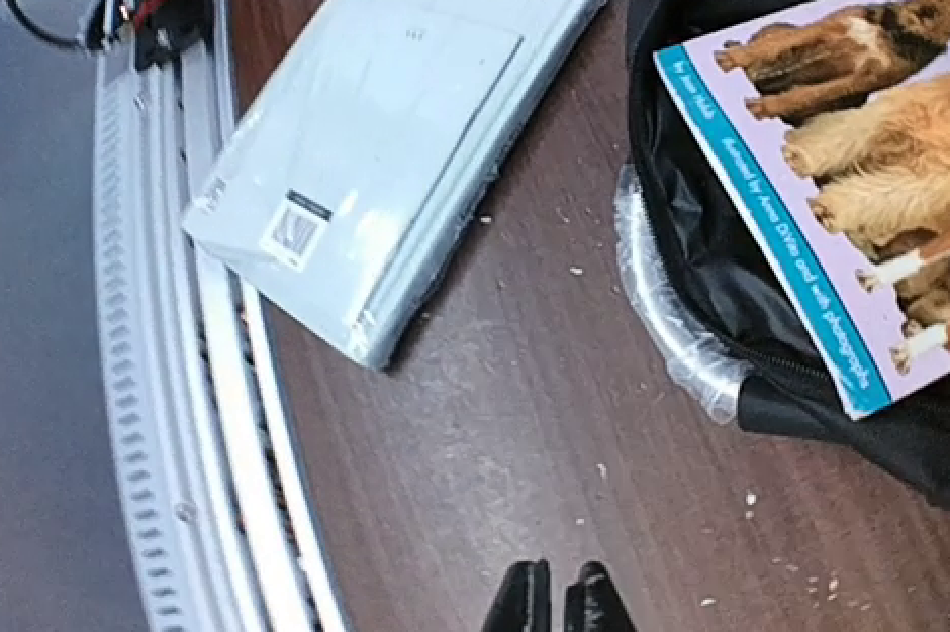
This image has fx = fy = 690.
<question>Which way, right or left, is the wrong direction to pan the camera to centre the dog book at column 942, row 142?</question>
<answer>left</answer>
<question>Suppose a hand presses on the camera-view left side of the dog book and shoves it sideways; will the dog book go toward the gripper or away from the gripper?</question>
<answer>away from the gripper</answer>
